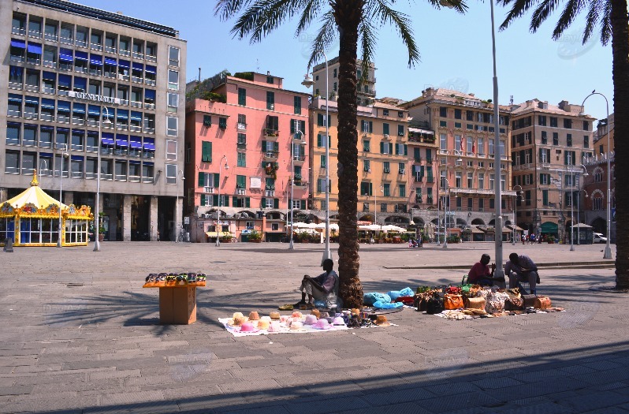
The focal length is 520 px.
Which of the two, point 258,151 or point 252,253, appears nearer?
point 252,253

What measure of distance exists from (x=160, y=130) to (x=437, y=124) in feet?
128

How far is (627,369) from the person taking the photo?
628cm

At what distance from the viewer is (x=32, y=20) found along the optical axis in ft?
166

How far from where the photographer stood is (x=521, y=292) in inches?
467

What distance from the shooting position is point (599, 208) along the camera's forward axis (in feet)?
242

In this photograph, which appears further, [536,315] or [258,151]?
[258,151]

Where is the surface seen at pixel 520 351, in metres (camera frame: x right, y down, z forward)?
(2.86, 2.00, 7.25)

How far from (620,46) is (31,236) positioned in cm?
3888

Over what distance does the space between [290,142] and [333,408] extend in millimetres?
61528

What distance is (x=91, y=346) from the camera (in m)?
7.18

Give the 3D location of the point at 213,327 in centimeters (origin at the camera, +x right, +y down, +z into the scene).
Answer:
(-167, 198, 859)

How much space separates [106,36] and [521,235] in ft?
201

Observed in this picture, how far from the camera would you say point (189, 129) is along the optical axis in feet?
199

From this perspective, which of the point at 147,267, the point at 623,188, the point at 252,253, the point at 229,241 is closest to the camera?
the point at 623,188

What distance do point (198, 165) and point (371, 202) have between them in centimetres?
2392

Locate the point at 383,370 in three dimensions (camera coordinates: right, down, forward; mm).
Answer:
(821, 1942, 6217)

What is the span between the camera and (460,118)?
250 ft

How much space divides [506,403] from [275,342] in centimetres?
355

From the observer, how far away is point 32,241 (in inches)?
1532

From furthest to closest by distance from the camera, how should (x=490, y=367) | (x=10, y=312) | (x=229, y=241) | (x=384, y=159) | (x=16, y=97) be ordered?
(x=384, y=159) > (x=229, y=241) > (x=16, y=97) > (x=10, y=312) > (x=490, y=367)

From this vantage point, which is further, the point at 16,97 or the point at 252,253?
the point at 16,97

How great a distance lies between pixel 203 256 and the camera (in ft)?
92.9
